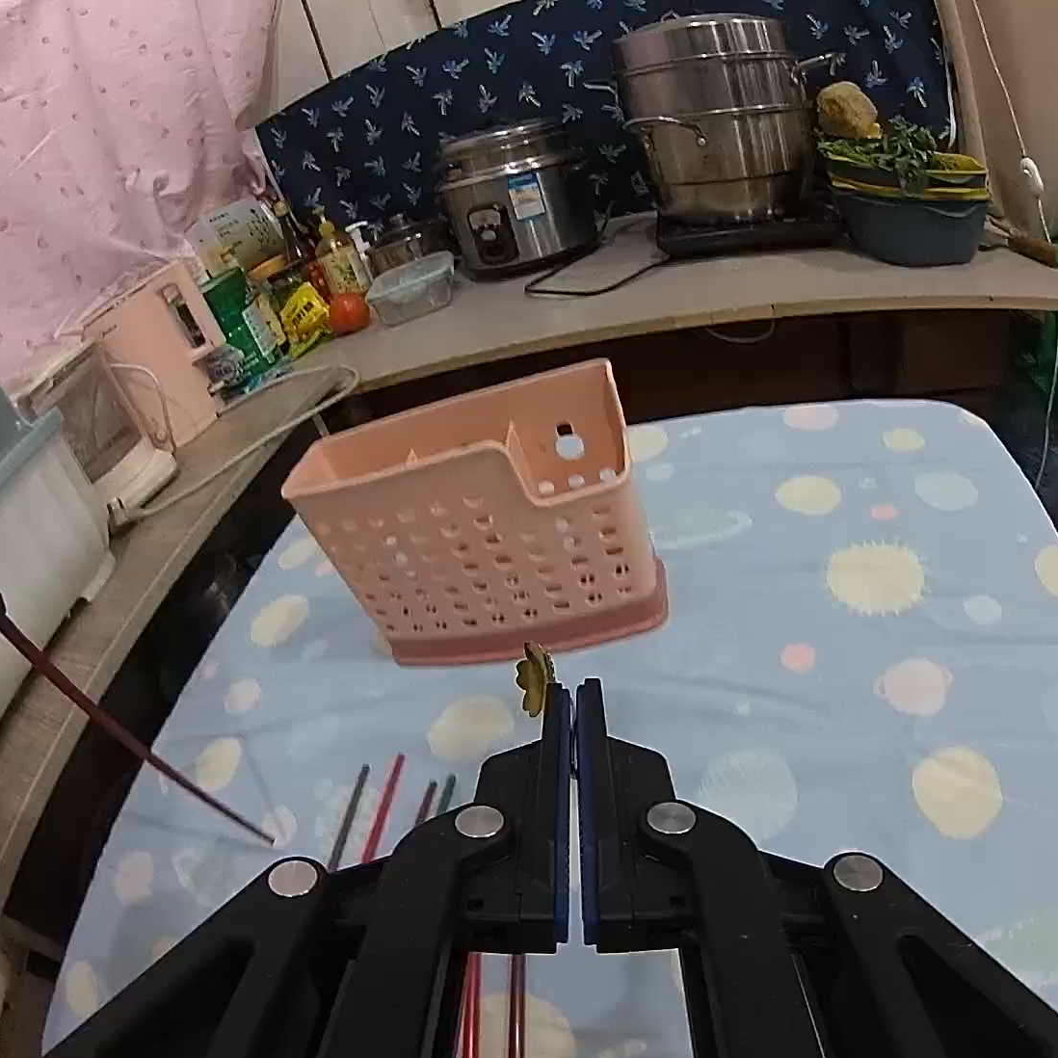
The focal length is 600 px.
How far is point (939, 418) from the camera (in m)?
0.43
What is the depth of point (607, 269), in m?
0.84
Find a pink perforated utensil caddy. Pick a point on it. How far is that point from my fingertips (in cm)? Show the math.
Where the fingertips would meet: pixel (578, 720), depth: about 12.9 cm
Pink perforated utensil caddy: pixel (481, 522), depth: about 30.2 cm
Ahead = object depth - fingertip depth = 30.2 - 12.9 = 17.3 cm
Right of the fingertips: about -4.8 cm
Down from the fingertips: about -5.3 cm
Total distance = sqrt(ahead^2 + right^2 + down^2) = sqrt(17.3^2 + (-4.8)^2 + (-5.3)^2) = 18.7 cm
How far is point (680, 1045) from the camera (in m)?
0.18
